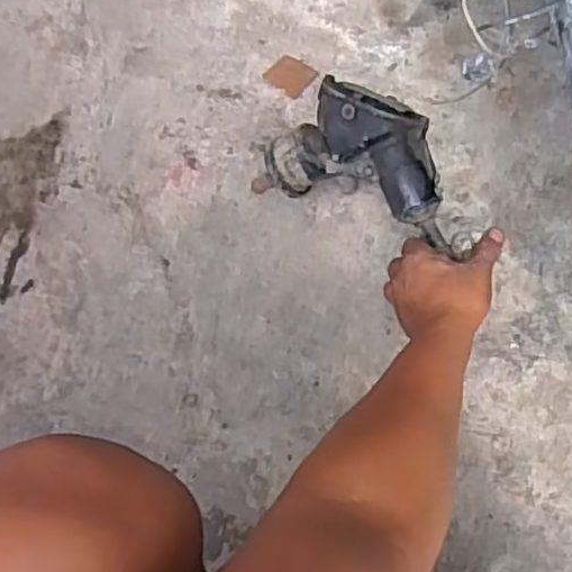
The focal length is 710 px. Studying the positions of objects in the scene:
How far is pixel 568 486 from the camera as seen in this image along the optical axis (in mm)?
639

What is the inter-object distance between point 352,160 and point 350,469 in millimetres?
370

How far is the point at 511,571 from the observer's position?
60.9cm

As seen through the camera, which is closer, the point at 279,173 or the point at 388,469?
the point at 388,469

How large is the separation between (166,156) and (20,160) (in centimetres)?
19.6

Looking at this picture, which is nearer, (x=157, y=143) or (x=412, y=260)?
(x=412, y=260)

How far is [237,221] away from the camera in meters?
0.770

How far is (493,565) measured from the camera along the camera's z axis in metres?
0.611

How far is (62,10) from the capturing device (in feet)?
3.214

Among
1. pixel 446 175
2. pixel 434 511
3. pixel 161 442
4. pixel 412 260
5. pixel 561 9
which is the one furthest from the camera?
pixel 446 175

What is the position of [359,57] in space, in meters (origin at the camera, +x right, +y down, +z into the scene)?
(0.091, -0.282, 0.868)

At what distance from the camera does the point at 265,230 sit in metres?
0.766

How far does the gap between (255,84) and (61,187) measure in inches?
10.25

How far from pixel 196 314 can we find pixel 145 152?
0.199m

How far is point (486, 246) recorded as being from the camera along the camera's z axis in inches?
24.49

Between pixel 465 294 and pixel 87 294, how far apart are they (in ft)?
1.396

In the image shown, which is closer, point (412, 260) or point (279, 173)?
point (412, 260)

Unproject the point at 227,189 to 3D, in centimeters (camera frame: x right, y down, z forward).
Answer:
(-6.4, -10.7, 78.6)

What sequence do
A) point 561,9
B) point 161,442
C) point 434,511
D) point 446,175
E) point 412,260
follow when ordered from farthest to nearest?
point 446,175 → point 161,442 → point 412,260 → point 561,9 → point 434,511

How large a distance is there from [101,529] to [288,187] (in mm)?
520

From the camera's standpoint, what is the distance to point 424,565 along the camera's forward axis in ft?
1.195

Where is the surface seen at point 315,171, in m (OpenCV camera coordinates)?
(0.031, -0.118, 0.725)

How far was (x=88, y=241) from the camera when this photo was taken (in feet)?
2.686
